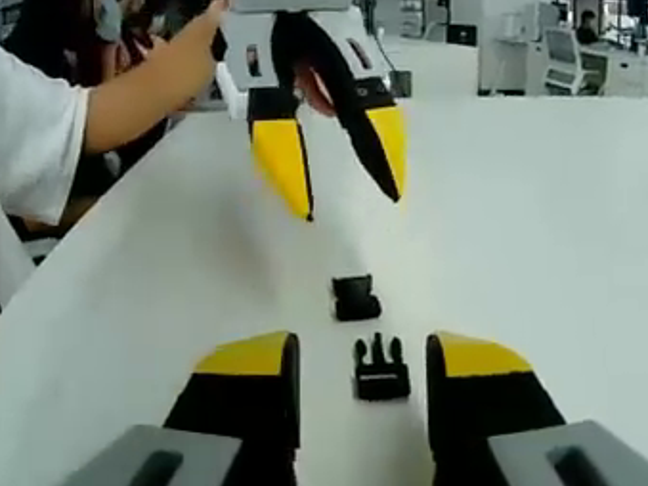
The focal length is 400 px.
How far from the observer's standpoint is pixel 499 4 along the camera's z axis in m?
3.917

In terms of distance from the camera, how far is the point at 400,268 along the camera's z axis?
0.219m

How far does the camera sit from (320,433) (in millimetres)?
132

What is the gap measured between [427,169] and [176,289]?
0.239m

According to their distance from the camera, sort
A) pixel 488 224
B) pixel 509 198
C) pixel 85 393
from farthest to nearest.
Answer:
pixel 509 198, pixel 488 224, pixel 85 393

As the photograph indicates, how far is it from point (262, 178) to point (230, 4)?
0.563 ft

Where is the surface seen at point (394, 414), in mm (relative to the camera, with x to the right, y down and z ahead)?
(24, 63, 137)

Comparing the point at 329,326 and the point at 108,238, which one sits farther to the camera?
the point at 108,238

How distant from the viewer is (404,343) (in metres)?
0.169

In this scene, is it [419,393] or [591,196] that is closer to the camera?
[419,393]

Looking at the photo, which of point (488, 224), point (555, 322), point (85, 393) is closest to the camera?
point (85, 393)

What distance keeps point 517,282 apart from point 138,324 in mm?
194

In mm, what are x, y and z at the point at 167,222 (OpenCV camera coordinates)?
(-116, -11, 284)

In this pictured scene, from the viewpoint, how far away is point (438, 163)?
0.363 metres

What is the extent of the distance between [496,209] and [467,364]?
201 mm

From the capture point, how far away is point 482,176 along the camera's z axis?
12.87 inches

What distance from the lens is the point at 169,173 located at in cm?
38.2

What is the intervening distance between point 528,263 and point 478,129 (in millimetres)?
307

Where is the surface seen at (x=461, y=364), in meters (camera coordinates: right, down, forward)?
(0.034, 0.033, 0.098)

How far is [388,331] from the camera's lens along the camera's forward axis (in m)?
0.177

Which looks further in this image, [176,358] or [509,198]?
[509,198]

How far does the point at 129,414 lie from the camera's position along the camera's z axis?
0.451 feet

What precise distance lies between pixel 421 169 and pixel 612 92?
2.960 meters
